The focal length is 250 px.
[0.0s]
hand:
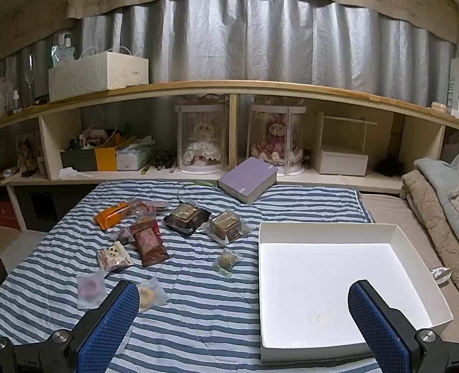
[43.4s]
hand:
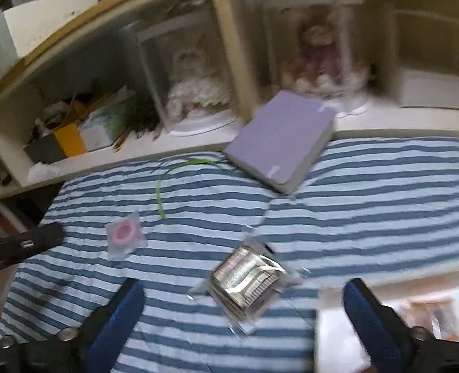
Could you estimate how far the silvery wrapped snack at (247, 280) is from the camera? 20.9cm
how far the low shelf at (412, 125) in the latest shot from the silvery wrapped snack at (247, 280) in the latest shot 35.5cm
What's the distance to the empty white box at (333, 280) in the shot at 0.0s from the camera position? 38.6cm
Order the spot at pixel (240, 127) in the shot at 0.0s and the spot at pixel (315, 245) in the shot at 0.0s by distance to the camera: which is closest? the spot at pixel (315, 245) in the shot at 0.0s
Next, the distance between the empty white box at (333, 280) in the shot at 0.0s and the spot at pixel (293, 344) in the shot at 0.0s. 14.7cm
